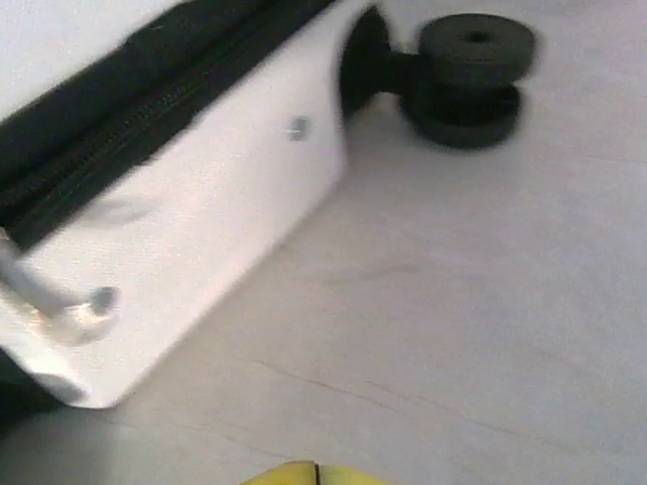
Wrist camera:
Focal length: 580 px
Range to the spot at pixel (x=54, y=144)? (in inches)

Roughly 5.9 inches from the viewpoint.

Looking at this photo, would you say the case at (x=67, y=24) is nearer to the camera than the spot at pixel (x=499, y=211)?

Yes

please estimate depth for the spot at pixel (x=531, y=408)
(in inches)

Around 7.8 inches.

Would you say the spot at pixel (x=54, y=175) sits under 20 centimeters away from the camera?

Yes

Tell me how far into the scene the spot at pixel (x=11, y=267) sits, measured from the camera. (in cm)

Maybe 14.3 centimeters.

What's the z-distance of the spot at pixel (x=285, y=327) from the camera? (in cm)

Roughly 23.7 centimeters from the viewpoint.

